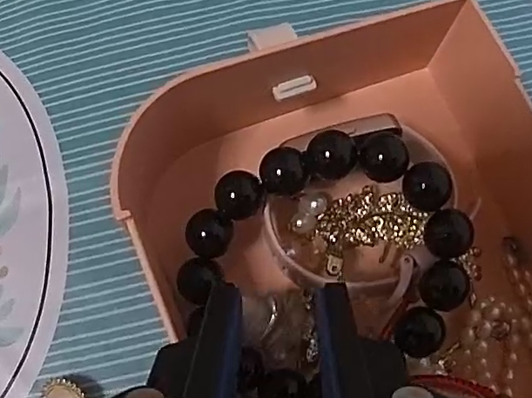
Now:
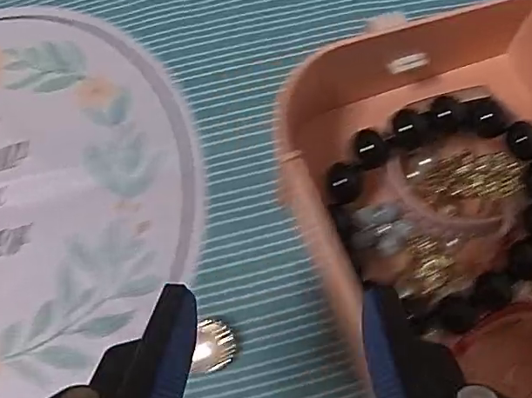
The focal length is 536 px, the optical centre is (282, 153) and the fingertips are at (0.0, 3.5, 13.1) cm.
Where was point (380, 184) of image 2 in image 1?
[251, 235]
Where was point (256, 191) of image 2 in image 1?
[116, 236]
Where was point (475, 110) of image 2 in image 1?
[369, 148]
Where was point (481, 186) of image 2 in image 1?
[384, 230]
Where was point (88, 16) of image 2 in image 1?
out of view
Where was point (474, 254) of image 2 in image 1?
[366, 318]
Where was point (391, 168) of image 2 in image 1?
[263, 217]
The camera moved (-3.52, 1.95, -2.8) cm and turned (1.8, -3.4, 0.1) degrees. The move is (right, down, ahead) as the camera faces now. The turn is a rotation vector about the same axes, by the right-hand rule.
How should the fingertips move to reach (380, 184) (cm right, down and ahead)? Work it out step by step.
In image 1: (251, 235)
Lens distortion: small
With the camera's turn undone = (251, 235) rotated by (-1.8, 3.4, -0.1) degrees = (283, 252)
Disparity in x = 283 - 380 = -97 px
Pixels from centre = 283 - 282 = 1 px
Depth = (focal length × move right - pixels from centre × move ahead) / disparity = (536 × (-3.52) - 1 × (-2.8)) / (-97) = (-1886.72 - (-2.8)) / (-97) = -1883.92 / (-97) = 19.4 cm
Right of the camera = (x - centre x) × depth / focal length = (380 - 282) × 19.4 / 536 = 3.5 cm
Down from the camera = (y - centre y) × depth / focal length = (184 - 153) × 19.4 / 536 = 1.1 cm
Offset = (right, down, depth) - fingertips = (3.5, 1.1, 19.4) - (0.0, 3.5, 13.1) = (3.5, -2.4, 6.3) cm
Between the fingers? no
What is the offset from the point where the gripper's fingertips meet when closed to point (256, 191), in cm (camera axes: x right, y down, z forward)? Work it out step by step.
In image 1: (116, 236)
Lens distortion: small
With the camera's turn undone = (116, 236) rotated by (-1.8, 3.4, -0.1) degrees = (150, 252)
Disparity in x = 150 - 256 = -106 px
Pixels from centre = 150 - 282 = -132 px
Depth = (focal length × move right - pixels from centre × move ahead) / disparity = (536 × (-3.52) - (-132) × (-2.8)) / (-106) = (-1886.72 - 369.6) / (-106) = -2256.32 / (-106) = 21.3 cm
Right of the camera = (x - centre x) × depth / focal length = (256 - 282) × 21.3 / 536 = -1.0 cm
Down from the camera = (y - centre y) × depth / focal length = (191 - 153) × 21.3 / 536 = 1.5 cm
Offset = (right, down, depth) - fingertips = (-1.0, 1.5, 21.3) - (0.0, 3.5, 13.1) = (-1.0, -2.0, 8.2) cm
Between the fingers? no
